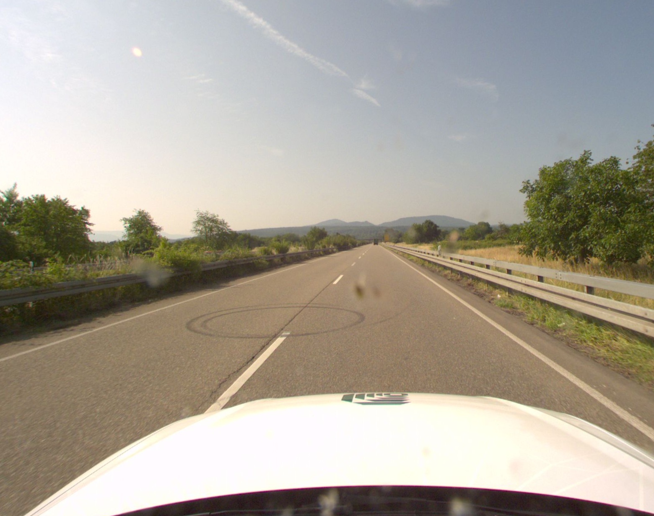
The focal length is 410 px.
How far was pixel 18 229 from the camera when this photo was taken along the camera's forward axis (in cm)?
3974

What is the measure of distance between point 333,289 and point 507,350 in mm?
8155

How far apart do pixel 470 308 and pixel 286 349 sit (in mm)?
4666

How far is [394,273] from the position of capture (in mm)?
18987

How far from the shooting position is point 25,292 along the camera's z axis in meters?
8.91

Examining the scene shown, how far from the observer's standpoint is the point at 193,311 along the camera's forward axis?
9.84m

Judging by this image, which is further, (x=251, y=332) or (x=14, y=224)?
(x=14, y=224)

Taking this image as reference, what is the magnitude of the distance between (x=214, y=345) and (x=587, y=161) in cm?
2395

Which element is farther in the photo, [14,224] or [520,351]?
[14,224]

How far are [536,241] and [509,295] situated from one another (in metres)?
17.2

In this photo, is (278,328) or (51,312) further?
(51,312)

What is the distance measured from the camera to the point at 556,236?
22.4 m

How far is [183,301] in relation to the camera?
38.2 ft

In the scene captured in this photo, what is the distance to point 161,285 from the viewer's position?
14.1 meters

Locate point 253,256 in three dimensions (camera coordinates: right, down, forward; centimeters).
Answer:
(-402, -9, 2371)

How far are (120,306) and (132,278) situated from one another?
812 mm

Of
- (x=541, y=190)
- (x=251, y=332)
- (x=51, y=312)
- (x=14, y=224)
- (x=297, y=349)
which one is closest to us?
(x=297, y=349)

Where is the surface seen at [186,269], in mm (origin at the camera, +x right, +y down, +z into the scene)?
(-4955, 379, 15407)

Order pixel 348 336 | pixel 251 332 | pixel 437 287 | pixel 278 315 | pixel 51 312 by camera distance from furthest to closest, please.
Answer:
1. pixel 437 287
2. pixel 51 312
3. pixel 278 315
4. pixel 251 332
5. pixel 348 336

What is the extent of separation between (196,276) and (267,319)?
8327mm

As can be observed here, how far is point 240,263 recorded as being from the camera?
2163 centimetres

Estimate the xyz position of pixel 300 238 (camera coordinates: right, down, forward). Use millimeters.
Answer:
(-2667, -2172, 45995)

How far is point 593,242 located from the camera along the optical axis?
1921 centimetres
